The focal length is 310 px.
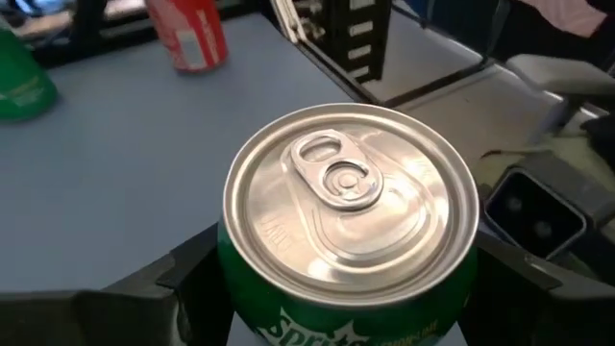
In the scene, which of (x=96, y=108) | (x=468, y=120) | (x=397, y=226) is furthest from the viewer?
(x=468, y=120)

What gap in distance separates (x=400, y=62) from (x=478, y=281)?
1937 millimetres

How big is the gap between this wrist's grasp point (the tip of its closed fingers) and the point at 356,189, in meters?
0.041

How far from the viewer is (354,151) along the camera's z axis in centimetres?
7.7

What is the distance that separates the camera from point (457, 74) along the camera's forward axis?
5.514 ft

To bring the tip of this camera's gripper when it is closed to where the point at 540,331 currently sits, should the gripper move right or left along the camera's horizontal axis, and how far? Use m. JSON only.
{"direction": "right", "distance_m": 0.035}

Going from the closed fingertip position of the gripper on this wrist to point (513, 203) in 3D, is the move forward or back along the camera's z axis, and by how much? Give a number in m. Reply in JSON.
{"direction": "forward", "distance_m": 0.070}

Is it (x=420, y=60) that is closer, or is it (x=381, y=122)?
(x=381, y=122)

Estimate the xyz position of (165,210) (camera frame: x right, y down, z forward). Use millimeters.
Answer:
(-98, 23, 210)

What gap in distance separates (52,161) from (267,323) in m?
0.271

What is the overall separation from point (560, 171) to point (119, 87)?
1.224 feet

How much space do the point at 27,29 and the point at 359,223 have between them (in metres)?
0.494

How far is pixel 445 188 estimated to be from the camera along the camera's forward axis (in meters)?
0.074

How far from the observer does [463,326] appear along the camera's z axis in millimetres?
85

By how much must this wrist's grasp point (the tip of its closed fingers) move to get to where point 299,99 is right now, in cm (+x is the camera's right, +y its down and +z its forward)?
(-2.1, -9.2, 18.5)

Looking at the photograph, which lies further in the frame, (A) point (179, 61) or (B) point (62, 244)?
(A) point (179, 61)

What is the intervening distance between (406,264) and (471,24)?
1936 mm

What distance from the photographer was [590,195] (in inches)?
5.78

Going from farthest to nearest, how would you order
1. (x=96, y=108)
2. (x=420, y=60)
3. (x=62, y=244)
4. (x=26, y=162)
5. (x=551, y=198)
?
(x=420, y=60) > (x=96, y=108) > (x=26, y=162) > (x=62, y=244) > (x=551, y=198)

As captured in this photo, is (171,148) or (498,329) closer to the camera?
(498,329)

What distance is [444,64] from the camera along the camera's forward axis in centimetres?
180.1

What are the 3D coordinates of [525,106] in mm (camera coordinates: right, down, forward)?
(1044, -341, 1500)

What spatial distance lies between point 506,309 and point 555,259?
132 millimetres

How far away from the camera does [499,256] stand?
0.240ft

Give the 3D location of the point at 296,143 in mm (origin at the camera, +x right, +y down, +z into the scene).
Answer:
(-4, -8, 81)

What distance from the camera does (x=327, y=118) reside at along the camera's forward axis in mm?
87

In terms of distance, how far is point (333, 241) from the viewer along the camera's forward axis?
0.217 feet
